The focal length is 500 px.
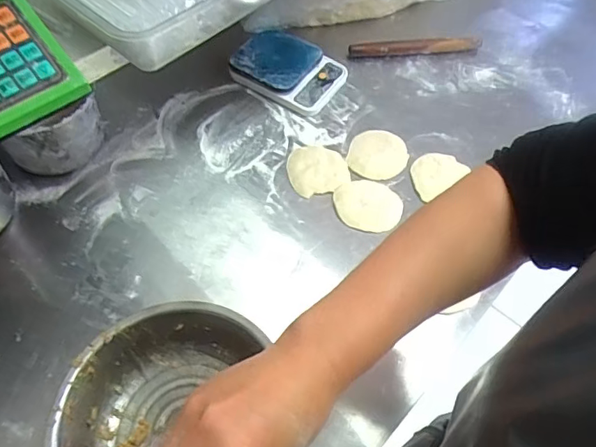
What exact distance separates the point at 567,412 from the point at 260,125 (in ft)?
2.245

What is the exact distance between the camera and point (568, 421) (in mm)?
208

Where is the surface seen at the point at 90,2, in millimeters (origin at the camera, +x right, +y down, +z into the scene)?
(-215, -229, 519)

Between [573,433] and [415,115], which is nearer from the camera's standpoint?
[573,433]

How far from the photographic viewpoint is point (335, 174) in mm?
762

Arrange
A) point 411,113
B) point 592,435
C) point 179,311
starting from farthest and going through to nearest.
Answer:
point 411,113, point 179,311, point 592,435

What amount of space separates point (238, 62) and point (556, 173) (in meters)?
0.615

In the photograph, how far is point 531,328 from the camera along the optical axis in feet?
0.888

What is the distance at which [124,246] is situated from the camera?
70.5 centimetres

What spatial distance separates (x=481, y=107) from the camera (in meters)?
0.855

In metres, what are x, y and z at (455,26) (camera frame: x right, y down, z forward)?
(0.348, -0.435, 1.078)

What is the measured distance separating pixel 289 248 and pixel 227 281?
0.098 metres

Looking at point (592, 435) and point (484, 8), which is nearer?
point (592, 435)

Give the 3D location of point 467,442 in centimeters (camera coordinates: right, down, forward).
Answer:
(8.9, 11.5, 26.5)

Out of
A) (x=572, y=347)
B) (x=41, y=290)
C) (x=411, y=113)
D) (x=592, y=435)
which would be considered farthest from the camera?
(x=411, y=113)

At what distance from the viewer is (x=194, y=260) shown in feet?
2.301

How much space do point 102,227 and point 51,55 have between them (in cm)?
29.7

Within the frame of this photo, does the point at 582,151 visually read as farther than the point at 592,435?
Yes

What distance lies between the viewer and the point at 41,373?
61.6 cm

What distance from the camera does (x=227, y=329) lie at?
1.944 feet

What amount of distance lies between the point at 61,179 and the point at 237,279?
31.5cm

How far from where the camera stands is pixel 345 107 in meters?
0.850

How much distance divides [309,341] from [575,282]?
16.2 centimetres
